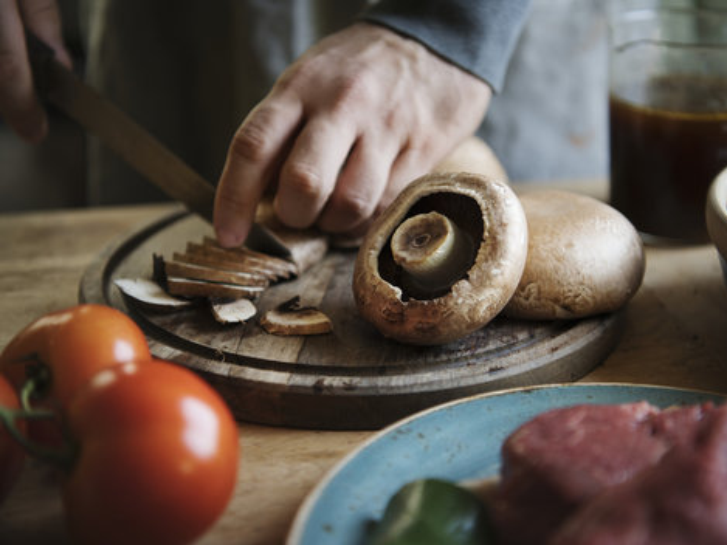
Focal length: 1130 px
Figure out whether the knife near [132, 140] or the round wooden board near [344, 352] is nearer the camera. the round wooden board
